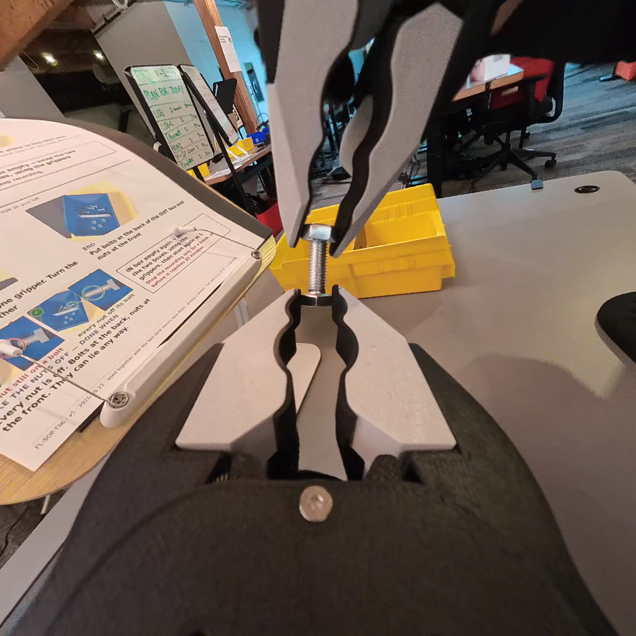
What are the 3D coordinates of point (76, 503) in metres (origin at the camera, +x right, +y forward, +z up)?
(-0.311, 0.344, -0.239)

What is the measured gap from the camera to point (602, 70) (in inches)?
143.89

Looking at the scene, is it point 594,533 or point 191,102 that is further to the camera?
point 191,102

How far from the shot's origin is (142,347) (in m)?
0.223

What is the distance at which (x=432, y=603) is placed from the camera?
0.126 ft

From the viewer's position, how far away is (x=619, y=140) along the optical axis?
2.122m

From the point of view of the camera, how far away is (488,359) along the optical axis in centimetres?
32.1

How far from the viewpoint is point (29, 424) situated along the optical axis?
0.574ft

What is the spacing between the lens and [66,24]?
4976 mm

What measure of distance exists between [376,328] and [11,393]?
9.65 inches

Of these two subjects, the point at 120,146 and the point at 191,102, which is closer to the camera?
the point at 120,146

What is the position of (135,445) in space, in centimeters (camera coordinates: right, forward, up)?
(-4.3, 6.2, -3.0)

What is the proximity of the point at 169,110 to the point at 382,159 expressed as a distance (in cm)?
129.5

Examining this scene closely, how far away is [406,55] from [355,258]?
1.006ft

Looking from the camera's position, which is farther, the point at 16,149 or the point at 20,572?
the point at 20,572

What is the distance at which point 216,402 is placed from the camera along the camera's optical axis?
73 mm

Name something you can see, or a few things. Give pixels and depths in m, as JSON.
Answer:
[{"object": "yellow plastic parts bin", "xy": [389, 261], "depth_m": 0.405}, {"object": "pale grey desk", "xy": [516, 261], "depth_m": 0.428}, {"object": "wooden stand", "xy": [63, 467], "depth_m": 0.174}]

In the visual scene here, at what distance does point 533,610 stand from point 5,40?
7.785m
